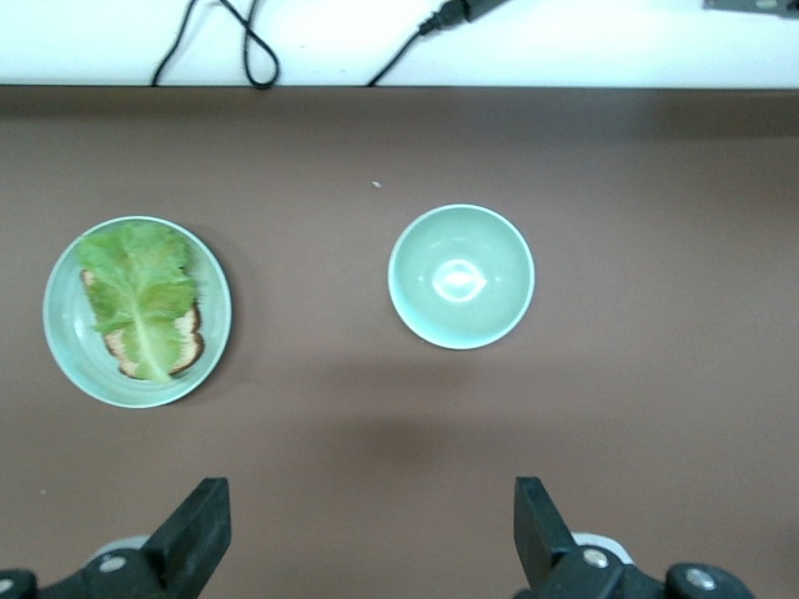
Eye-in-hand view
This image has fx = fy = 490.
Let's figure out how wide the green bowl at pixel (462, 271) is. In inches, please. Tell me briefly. The width across the green bowl at pixel (462, 271) works out to 5.3 in.
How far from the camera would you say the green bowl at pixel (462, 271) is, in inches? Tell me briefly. The distance from the camera to the green bowl at pixel (462, 271) is 19.3 in.
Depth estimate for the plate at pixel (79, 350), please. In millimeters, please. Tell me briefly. Measured from the camera, the plate at pixel (79, 350) is 508 mm away.
